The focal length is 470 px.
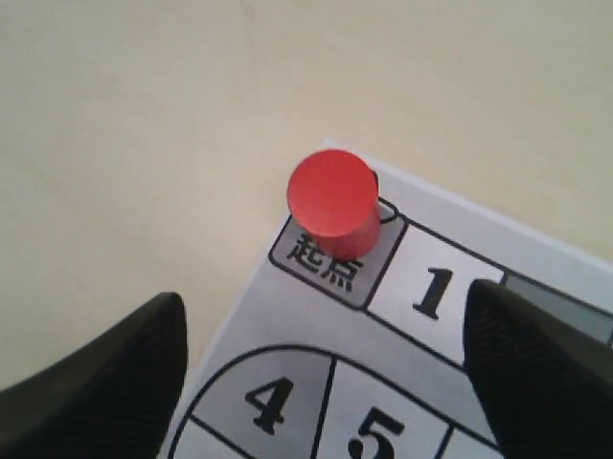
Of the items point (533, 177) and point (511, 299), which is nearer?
point (511, 299)

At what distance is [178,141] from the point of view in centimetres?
25.2

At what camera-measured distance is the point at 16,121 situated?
0.273 metres

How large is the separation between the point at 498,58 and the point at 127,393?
0.724 ft

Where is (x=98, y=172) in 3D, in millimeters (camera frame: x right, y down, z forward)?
(-111, -20, 255)

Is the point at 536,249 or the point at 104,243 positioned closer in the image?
the point at 536,249

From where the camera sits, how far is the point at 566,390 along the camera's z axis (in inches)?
3.01

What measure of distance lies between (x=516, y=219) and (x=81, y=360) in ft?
0.610

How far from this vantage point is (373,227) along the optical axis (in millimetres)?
190

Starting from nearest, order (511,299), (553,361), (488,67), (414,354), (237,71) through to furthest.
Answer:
1. (553,361)
2. (511,299)
3. (414,354)
4. (488,67)
5. (237,71)

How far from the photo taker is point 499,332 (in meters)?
0.100

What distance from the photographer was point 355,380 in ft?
0.675

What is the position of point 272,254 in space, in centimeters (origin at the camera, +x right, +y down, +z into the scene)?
(-1.6, 2.1, 22.7)

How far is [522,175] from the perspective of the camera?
21.6 cm

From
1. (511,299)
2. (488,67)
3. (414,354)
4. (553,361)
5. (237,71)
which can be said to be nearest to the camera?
(553,361)

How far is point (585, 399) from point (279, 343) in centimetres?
15.8

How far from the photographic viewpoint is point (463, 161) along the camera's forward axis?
22.3 cm

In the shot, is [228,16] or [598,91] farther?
[228,16]

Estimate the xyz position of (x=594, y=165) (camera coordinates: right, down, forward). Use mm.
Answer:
(128, -20, 212)

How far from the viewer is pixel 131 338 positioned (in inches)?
3.61

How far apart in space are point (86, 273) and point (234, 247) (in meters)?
0.078

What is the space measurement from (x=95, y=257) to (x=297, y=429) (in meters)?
0.131

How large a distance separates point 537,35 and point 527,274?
118mm
